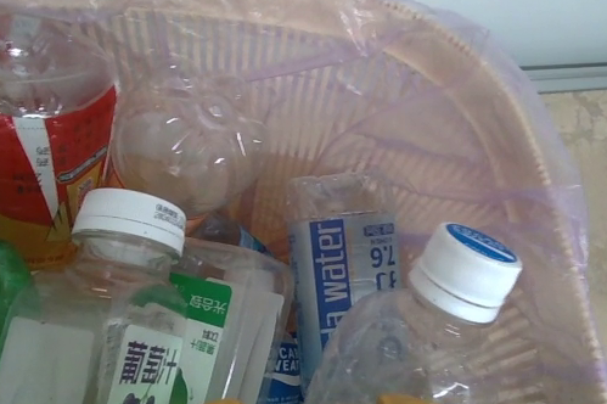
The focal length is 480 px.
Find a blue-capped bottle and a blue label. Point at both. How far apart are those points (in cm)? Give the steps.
Blue-capped bottle: pixel (414, 341), depth ≈ 15.8 cm
Blue label: pixel (479, 241), depth ≈ 14.8 cm
Gap across the image ≈ 3.8 cm
Depth gap = 15.8 − 14.8 = 1.0 cm
Total distance = √(gap across the image² + depth gap²) = √(3.8² + 1.0²) = 3.9 cm
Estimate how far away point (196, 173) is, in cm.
20.8
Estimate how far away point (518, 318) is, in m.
0.155
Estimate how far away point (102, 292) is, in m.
0.161
